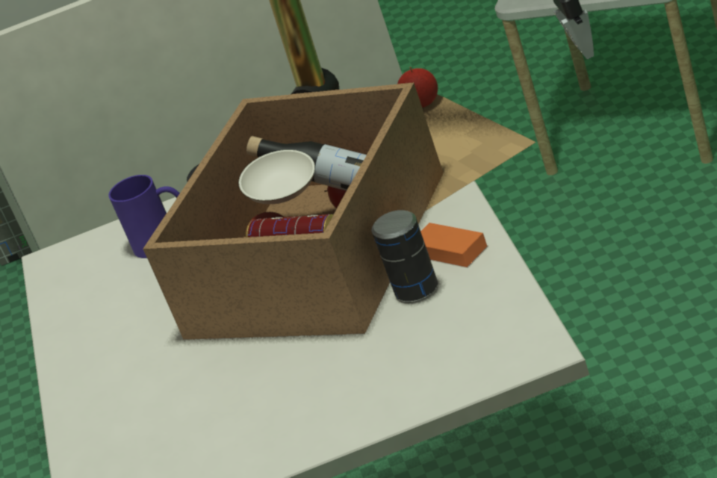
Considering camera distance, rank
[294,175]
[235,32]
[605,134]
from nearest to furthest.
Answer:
[294,175], [235,32], [605,134]

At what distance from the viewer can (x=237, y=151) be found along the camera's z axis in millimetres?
2865

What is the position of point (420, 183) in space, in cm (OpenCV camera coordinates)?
(9.6, -8.6, 279.2)

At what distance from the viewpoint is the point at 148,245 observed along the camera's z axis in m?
2.625

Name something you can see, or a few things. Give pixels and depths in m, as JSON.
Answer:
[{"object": "can", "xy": [405, 255], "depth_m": 2.562}, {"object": "bowl", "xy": [277, 177], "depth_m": 2.763}]

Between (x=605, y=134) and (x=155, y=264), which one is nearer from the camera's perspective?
(x=155, y=264)

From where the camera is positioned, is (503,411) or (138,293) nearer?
(138,293)

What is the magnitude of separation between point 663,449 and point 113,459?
1326mm

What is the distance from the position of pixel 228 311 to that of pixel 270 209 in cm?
33.8

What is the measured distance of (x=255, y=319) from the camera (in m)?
2.635

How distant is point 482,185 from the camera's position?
443.2cm

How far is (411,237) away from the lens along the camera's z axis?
2.555 m

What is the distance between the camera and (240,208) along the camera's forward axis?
2.864 meters

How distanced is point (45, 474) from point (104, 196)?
2.856 ft

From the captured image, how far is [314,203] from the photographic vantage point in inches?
114.71

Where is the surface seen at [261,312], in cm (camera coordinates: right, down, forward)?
(-14.1, 10.6, 262.3)

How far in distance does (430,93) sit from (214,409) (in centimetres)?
76.4

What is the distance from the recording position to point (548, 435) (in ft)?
11.808
